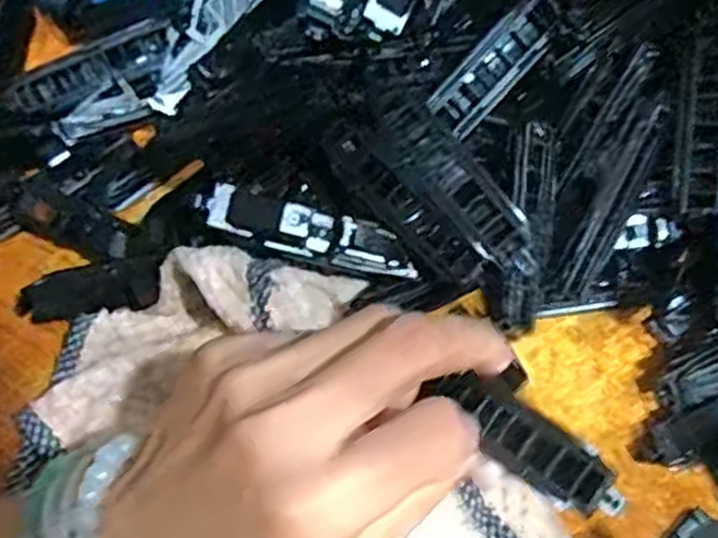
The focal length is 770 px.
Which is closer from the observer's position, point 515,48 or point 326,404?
point 326,404

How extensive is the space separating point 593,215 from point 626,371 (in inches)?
2.39

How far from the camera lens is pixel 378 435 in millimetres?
180

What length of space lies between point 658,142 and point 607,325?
0.235ft

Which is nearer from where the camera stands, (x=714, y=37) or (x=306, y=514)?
(x=306, y=514)

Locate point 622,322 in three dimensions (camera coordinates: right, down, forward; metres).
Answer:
(0.104, 0.021, 0.293)

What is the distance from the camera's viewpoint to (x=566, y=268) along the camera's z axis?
27.8cm

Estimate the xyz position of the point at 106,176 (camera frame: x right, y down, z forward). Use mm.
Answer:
(-107, -38, 349)

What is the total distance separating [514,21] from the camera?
28.4cm

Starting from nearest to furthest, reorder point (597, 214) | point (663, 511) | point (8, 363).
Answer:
1. point (663, 511)
2. point (597, 214)
3. point (8, 363)

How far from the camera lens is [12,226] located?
13.87 inches

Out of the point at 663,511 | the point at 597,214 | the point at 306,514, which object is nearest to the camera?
the point at 306,514

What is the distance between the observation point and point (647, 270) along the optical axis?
28.7 centimetres

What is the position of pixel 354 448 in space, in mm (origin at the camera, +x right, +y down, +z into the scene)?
(-1, 42, 178)

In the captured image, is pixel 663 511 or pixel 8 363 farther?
pixel 8 363

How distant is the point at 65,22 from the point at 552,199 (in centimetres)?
26.4

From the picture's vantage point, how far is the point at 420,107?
0.292 m

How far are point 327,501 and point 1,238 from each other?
241mm

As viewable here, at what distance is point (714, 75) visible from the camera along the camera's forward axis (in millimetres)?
264

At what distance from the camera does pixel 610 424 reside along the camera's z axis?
27.2cm

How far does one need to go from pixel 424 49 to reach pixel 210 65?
3.41 inches

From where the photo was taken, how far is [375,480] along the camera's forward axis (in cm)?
17.5

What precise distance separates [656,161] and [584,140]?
0.091 ft
